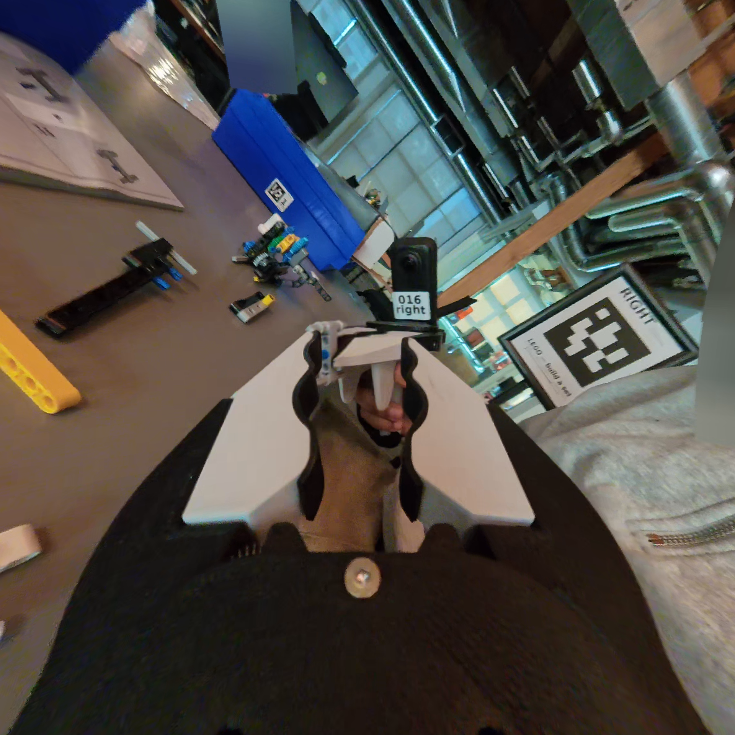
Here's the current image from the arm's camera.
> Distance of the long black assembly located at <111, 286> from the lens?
Approx. 14.6 centimeters
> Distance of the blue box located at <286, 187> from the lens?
Approx. 49.6 centimeters
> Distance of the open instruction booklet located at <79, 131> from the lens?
Approx. 20.8 centimeters
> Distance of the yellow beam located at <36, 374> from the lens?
Approx. 10.2 centimeters
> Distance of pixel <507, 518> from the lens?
Approx. 6.3 centimeters
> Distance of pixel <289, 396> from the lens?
Approx. 9.5 centimeters
